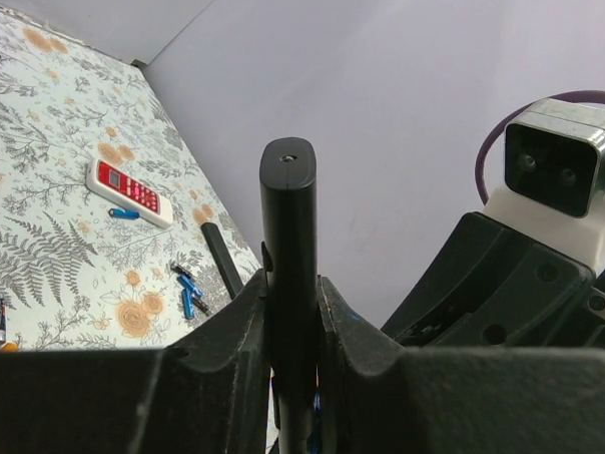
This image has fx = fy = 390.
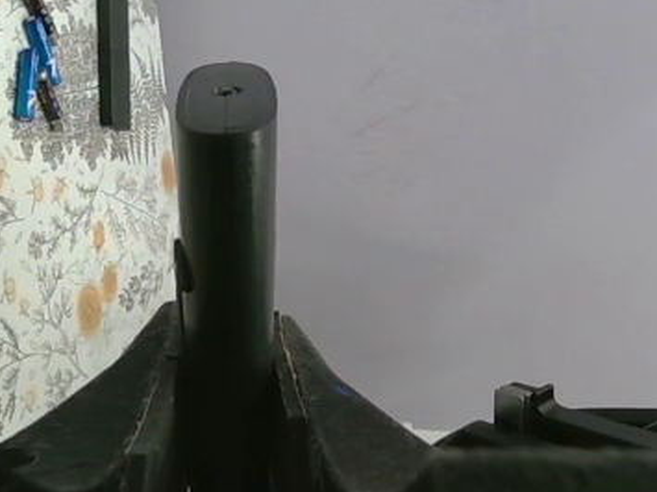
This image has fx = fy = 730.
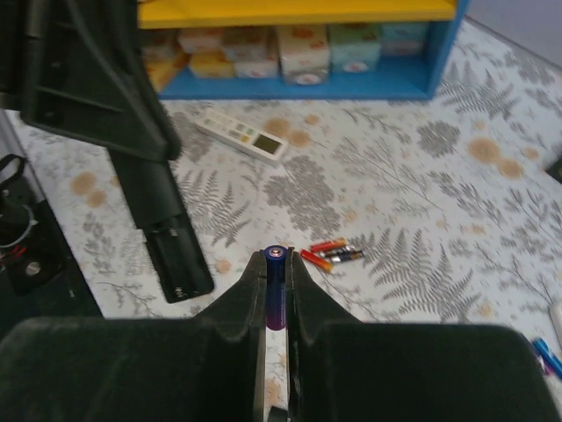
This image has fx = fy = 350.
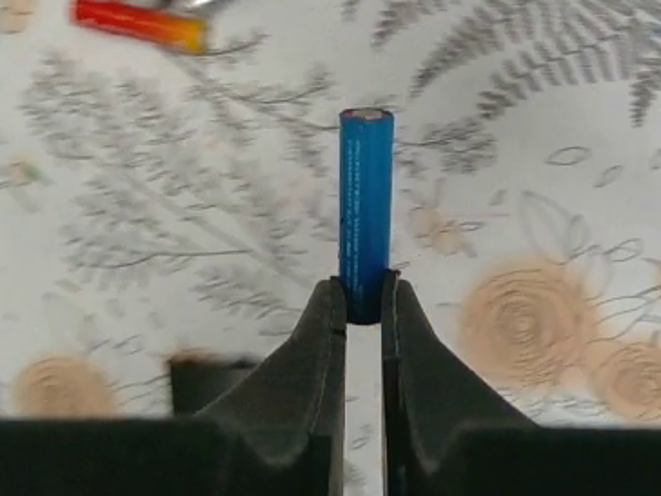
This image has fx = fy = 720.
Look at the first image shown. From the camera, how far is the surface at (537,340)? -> Around 155 millimetres.
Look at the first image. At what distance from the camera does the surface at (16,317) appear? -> Around 329 millimetres.
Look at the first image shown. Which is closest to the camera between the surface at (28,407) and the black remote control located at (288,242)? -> The surface at (28,407).
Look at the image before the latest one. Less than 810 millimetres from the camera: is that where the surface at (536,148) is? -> Yes.
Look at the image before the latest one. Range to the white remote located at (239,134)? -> Around 495 millimetres.
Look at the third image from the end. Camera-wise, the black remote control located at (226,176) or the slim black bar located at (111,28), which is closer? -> The black remote control.
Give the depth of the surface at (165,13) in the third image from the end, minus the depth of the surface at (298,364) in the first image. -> 588 millimetres.
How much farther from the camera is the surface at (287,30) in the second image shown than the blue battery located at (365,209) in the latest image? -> 564 millimetres.
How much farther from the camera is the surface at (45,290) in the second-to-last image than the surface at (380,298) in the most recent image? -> 311 millimetres.
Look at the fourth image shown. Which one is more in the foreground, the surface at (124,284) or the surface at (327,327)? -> The surface at (327,327).
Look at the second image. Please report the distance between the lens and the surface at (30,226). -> Around 412 millimetres.
